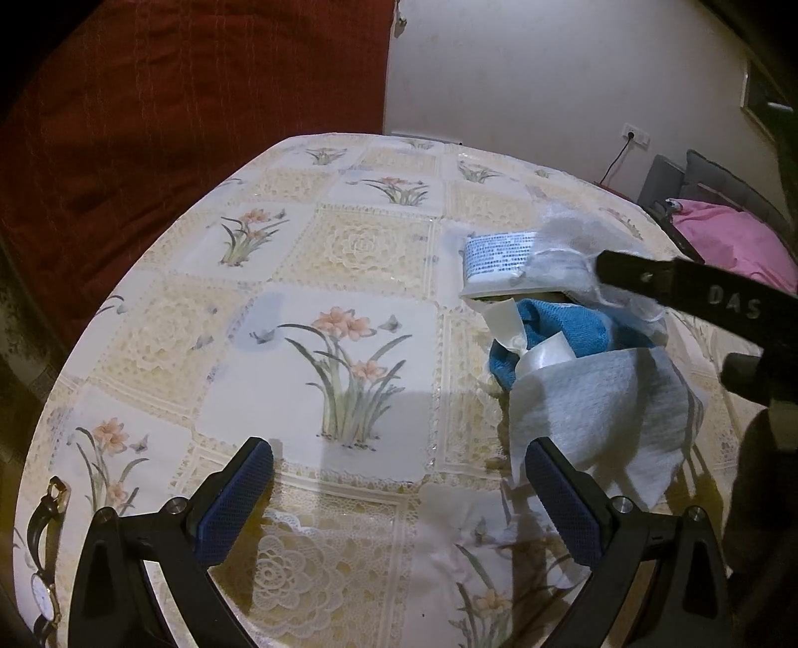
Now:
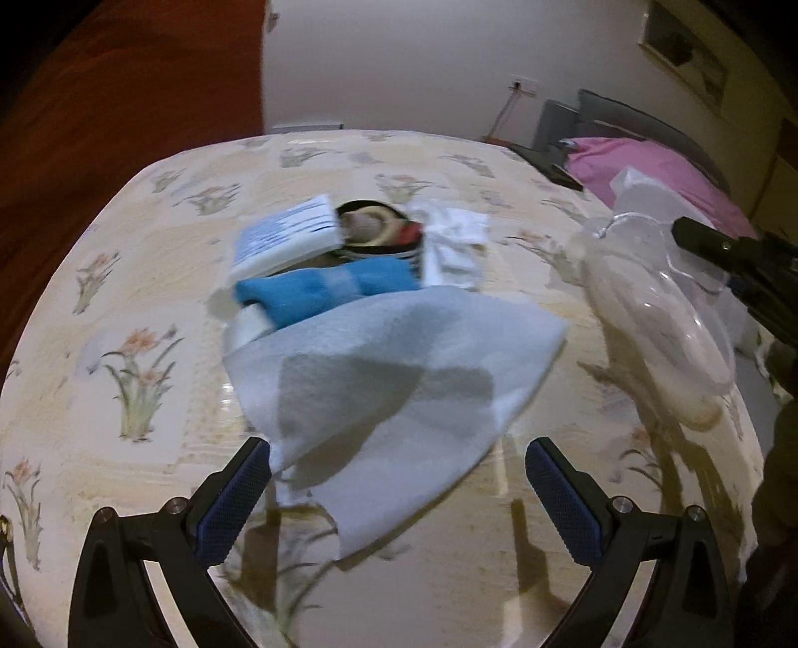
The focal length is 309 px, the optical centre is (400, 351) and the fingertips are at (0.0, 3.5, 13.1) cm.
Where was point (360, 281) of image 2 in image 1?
[621, 330]
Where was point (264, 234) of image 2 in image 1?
[506, 252]
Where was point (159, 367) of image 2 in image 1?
[381, 362]
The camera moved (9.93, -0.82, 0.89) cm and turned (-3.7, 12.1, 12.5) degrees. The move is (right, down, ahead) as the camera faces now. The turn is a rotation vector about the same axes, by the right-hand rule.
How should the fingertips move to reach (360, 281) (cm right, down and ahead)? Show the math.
Match in image 1: (621, 330)
Lens distortion: too large to triangulate
Estimated depth ≈ 14.0 cm
Right of the camera ≈ -1.9 cm
Down from the camera ≈ -3.3 cm
From the fingertips = (right, down, depth) - fingertips = (-1.9, -3.3, 14.0) - (0.0, 3.5, 13.1) = (-1.9, -6.8, 0.9) cm
Between the fingers? no
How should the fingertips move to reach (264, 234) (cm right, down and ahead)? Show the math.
Match in image 1: (506, 252)
Lens distortion: too large to triangulate
Estimated depth ≈ 17.3 cm
Right of the camera ≈ -8.7 cm
Down from the camera ≈ -7.5 cm
From the fingertips = (right, down, depth) - fingertips = (-8.7, -7.5, 17.3) - (0.0, 3.5, 13.1) = (-8.7, -11.0, 4.2) cm
Between the fingers? no
